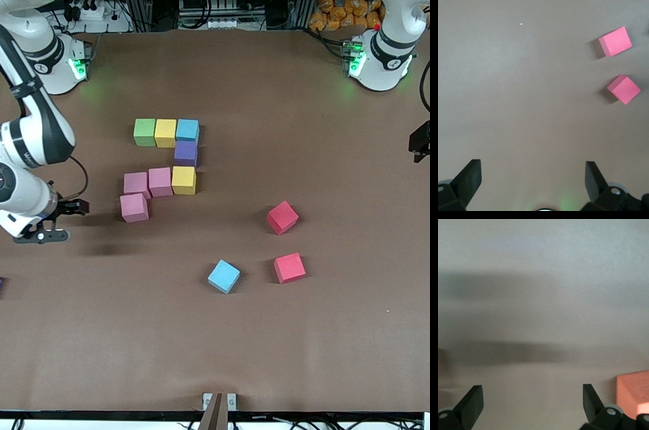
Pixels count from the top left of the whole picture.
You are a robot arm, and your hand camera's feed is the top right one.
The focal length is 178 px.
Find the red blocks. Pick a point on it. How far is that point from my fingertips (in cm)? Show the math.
Where the fingertips would meet: at (533, 170), depth ≈ 16.4 cm
Red blocks: at (615, 40), depth ≈ 48.0 cm
Ahead = object depth - fingertip depth = 48.0 - 16.4 = 31.6 cm
Right of the fingertips ≈ 20.4 cm
Down from the fingertips ≈ -23.2 cm
Total distance = sqrt(ahead^2 + right^2 + down^2) = sqrt(31.6^2 + 20.4^2 + (-23.2)^2) = 44.2 cm
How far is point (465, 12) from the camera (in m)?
0.545
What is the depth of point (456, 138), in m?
0.658
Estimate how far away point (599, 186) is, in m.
0.115
